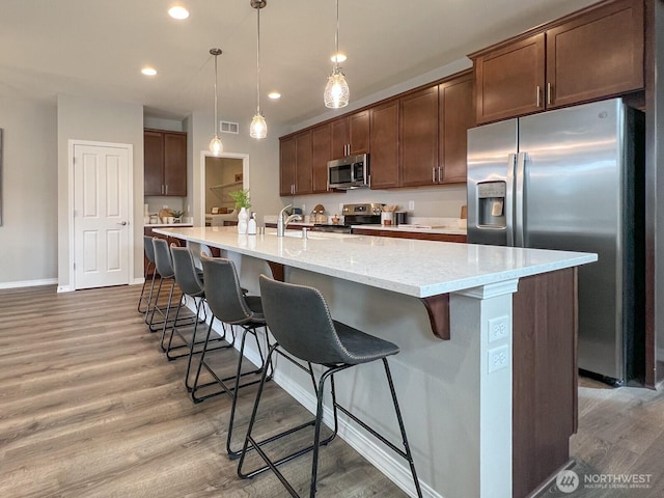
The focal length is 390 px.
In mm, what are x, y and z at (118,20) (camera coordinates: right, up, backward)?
(-1739, 1866, -3180)

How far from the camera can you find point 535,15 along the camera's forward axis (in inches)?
122

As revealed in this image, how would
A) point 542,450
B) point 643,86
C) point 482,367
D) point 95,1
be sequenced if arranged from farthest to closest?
1. point 95,1
2. point 643,86
3. point 542,450
4. point 482,367

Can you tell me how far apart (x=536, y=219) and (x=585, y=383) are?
110cm

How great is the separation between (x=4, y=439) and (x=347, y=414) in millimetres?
1663

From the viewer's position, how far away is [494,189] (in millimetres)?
2951

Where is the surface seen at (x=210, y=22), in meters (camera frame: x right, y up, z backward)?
(-1.01, 1.87, -3.22)

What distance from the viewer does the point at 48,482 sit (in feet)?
5.16

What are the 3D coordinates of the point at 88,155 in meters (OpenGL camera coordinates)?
(-3.37, 1.30, -5.40)

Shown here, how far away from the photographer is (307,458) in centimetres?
173

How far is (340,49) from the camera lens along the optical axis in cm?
371

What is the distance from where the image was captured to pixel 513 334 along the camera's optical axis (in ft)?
4.27

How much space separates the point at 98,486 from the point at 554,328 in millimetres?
1893

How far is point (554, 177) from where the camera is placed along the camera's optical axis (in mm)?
2594

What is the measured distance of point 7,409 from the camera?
2.16 m

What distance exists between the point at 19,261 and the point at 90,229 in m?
1.27

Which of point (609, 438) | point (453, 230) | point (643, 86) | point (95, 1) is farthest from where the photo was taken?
point (453, 230)

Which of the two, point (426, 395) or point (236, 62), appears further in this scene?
point (236, 62)

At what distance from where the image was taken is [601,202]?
93.7 inches

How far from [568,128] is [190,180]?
5342 mm

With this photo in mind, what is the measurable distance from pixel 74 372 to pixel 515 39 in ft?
12.9

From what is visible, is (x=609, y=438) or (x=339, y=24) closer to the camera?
(x=609, y=438)

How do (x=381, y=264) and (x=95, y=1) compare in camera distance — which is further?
(x=95, y=1)
